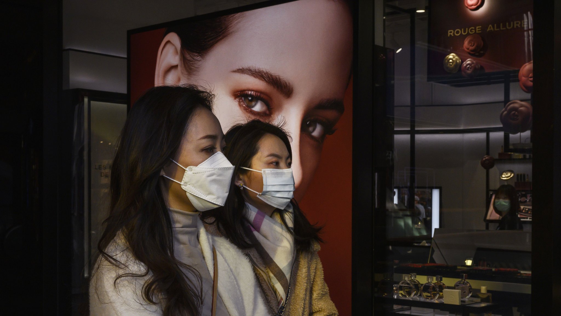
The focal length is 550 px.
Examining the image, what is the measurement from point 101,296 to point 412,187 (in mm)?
1948

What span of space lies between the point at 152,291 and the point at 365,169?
73.1 inches

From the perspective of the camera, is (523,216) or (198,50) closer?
(523,216)

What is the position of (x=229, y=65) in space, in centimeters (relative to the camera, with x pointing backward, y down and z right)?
(-385, -65, -35)

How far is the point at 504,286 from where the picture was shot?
2.74m

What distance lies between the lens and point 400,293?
3133mm

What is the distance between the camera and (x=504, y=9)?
9.18ft

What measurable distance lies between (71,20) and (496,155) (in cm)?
364

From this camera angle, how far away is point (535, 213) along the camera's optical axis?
2.62 metres

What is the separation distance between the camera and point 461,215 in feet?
9.39

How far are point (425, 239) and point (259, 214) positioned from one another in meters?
0.97

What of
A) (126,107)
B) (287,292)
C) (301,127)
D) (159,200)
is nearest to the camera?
(159,200)

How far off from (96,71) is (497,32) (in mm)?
3382

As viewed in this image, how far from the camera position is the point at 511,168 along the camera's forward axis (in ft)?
8.89

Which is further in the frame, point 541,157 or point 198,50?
point 198,50

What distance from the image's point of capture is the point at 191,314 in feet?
5.50

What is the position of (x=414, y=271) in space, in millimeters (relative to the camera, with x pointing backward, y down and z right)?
(-3080, 632, 746)

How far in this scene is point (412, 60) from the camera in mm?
3102

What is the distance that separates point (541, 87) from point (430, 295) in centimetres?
122

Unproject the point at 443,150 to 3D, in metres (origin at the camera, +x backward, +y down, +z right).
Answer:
(-2.96, -0.04, 0.88)

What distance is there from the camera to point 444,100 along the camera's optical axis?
9.72ft

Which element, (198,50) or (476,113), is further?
(198,50)

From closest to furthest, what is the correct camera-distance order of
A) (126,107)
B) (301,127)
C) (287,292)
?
1. (287,292)
2. (301,127)
3. (126,107)
